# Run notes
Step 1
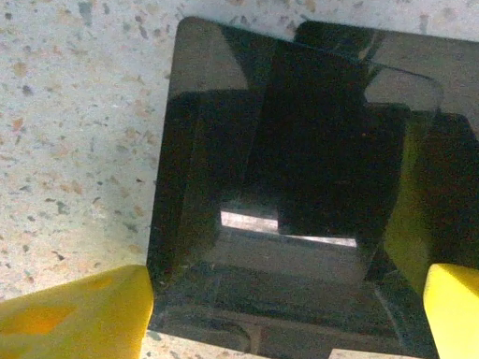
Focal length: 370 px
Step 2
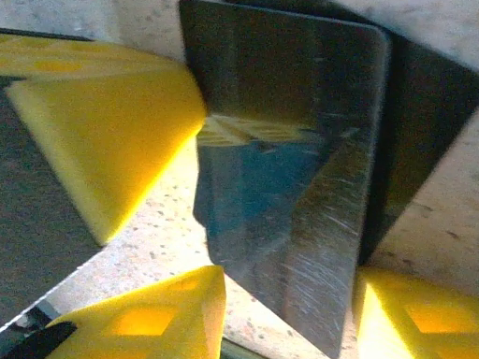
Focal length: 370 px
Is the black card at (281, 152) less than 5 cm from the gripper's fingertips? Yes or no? Yes
